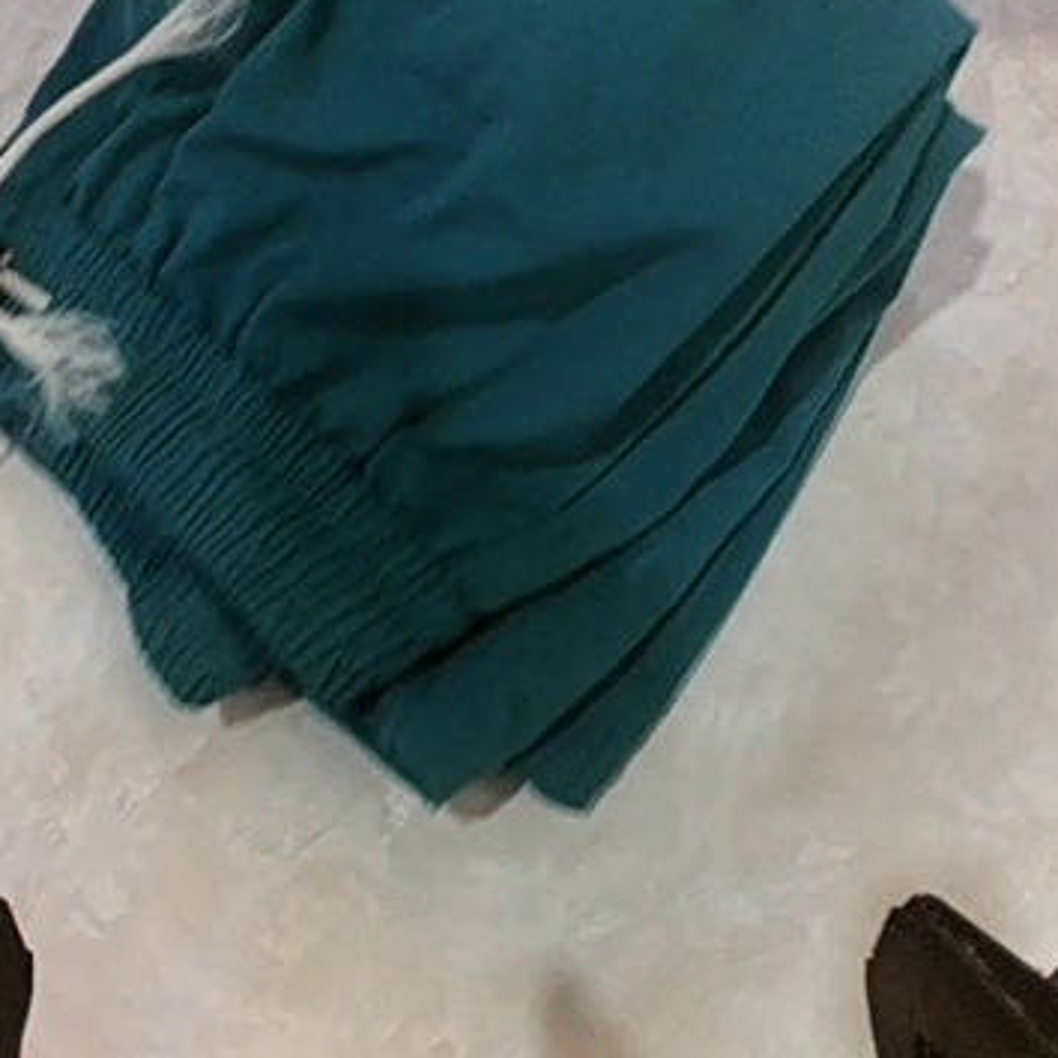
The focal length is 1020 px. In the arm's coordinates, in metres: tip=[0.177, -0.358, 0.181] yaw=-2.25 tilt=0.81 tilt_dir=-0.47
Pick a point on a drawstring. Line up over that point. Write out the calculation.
Drawstring: at (64, 345)
Going straight down, the gripper lands at: (589, 870)
Offset right in the picture ≈ -0.149 m
Offset up in the picture ≈ 0.150 m
Picture right, in the arm's axes = (cos(yaw), sin(yaw)) = (cos(-2.25), sin(-2.25)) = (-0.628, -0.778)
Picture up, in the arm's axes = (-sin(yaw), cos(yaw)) = (0.778, -0.628)
Move = offset right * picture right + offset up * picture up = -0.149 * (-0.628, -0.778) + 0.150 * (0.778, -0.628) = (0.210, 0.022) m
New position = tip + move = (0.177, -0.358) + (0.210, 0.022) = (0.387, -0.336) m
Length of the move = sqrt(0.210^2 + 0.022^2) = 0.211 m
Lined up to begin with (within 0.02 m)? 0.211 >= 0.02, so no
